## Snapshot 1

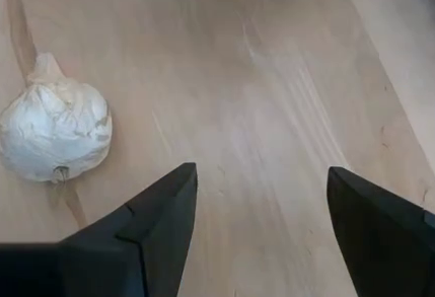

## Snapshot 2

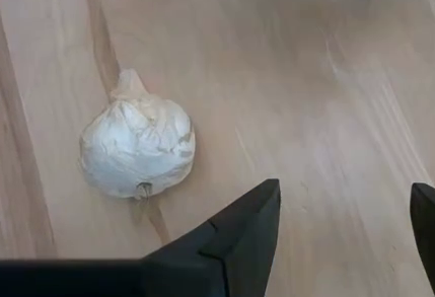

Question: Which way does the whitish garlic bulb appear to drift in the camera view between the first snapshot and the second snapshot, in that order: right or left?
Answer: right

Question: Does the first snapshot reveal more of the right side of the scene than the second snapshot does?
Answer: yes

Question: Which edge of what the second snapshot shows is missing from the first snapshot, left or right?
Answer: left

